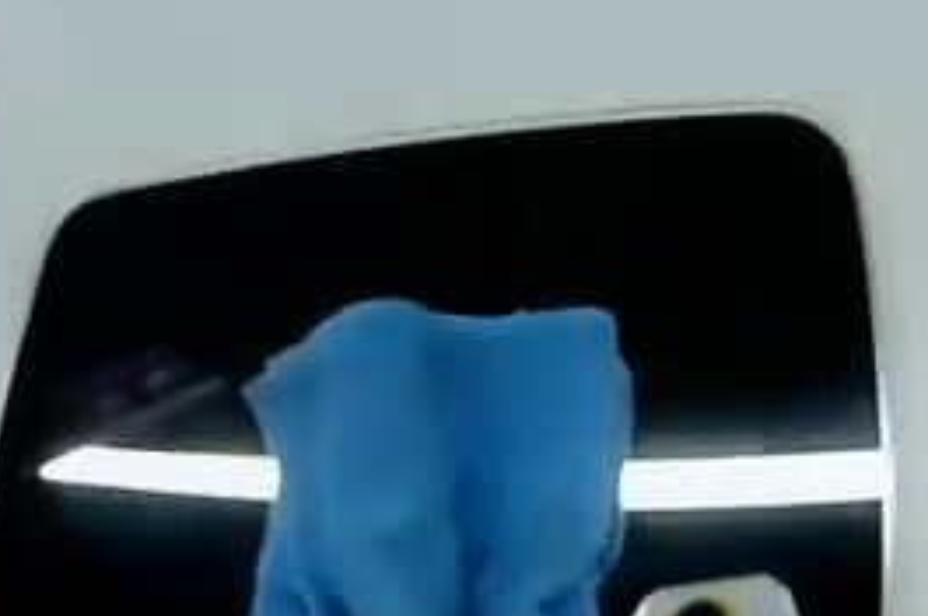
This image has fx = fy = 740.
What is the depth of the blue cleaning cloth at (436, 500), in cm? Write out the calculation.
True span ≈ 5.5 cm
Endpoints: (279, 497), (615, 505)
Apparent span = √((615 - 279)² + (505 - 497)²) = 336 px
Depth = focal length · true span / apparent span = 740 · 5.5 / 336 = 12.1 cm
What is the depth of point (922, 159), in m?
0.133
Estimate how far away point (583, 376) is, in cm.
12.0
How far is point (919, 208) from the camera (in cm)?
12.9
